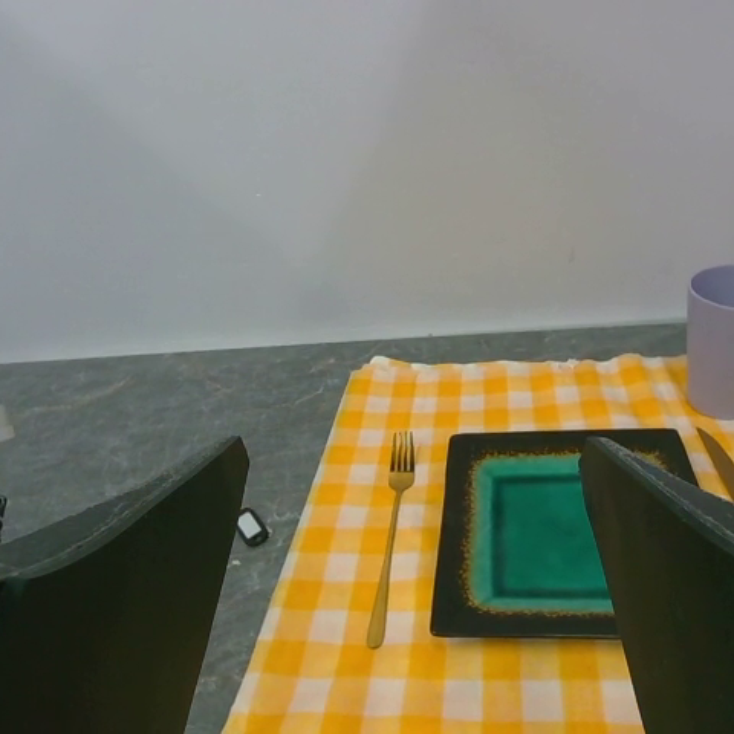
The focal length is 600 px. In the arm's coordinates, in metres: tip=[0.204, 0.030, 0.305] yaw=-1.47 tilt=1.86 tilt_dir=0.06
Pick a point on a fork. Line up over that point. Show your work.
Fork: pixel (402, 447)
Where the gripper would land: below the picture
Offset right in the picture ≈ -0.053 m
Offset up in the picture ≈ 0.336 m
Picture right, in the arm's axes = (cos(yaw), sin(yaw)) = (cos(-1.47), sin(-1.47)) = (0.101, -0.995)
Picture up, in the arm's axes = (-sin(yaw), cos(yaw)) = (0.995, 0.101)
Move = offset right * picture right + offset up * picture up = -0.053 * (0.101, -0.995) + 0.336 * (0.995, 0.101) = (0.329, 0.087) m
Target = tip + move = (0.204, 0.030) + (0.329, 0.087) = (0.533, 0.117) m
Length of the move = sqrt(0.329^2 + 0.087^2) = 0.340 m
Lined up to begin with (within 0.02 m)? 0.340 >= 0.02, so no
